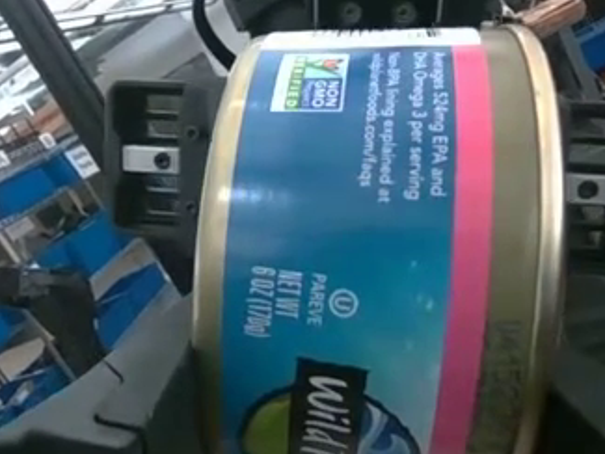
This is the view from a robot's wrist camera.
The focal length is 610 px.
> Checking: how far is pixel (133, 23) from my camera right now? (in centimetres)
474.0 centimetres
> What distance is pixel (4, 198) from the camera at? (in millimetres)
3710 millimetres
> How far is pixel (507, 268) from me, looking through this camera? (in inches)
2.9 inches
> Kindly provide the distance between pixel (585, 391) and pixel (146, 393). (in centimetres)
5.0 centimetres
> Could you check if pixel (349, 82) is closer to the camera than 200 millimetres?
yes
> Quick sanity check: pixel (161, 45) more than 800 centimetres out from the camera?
no
